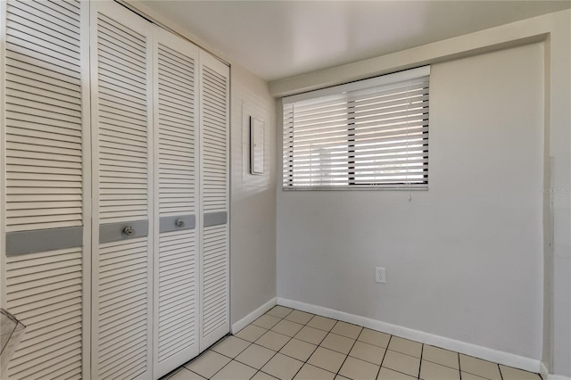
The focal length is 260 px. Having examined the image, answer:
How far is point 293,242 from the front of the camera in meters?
2.60

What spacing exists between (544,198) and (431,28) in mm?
1284

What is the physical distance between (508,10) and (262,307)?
9.09ft

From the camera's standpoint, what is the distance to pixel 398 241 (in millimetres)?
2105

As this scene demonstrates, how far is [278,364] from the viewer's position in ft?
5.79

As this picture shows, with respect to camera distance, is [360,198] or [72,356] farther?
[360,198]

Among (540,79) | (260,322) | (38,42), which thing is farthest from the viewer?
(260,322)

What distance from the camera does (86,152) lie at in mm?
1260

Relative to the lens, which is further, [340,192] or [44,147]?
[340,192]

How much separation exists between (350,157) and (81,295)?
80.0 inches

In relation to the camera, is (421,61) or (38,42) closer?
(38,42)

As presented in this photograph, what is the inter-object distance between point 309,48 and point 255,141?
863mm

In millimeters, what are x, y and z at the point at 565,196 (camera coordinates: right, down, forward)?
(1610, 39, 1521)

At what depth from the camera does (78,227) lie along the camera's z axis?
4.03ft

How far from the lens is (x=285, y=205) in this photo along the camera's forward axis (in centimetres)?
264

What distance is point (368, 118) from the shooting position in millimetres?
2236

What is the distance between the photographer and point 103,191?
1330 mm

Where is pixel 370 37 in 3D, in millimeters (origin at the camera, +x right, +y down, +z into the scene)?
(575, -1032, 1783)

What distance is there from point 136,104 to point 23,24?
0.50 metres

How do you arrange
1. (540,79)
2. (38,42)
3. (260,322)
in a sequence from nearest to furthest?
(38,42)
(540,79)
(260,322)

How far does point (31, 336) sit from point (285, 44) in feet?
6.84

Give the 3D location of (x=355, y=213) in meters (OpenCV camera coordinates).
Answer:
(0.60, 0.20, 2.28)

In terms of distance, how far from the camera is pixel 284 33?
1.73 metres
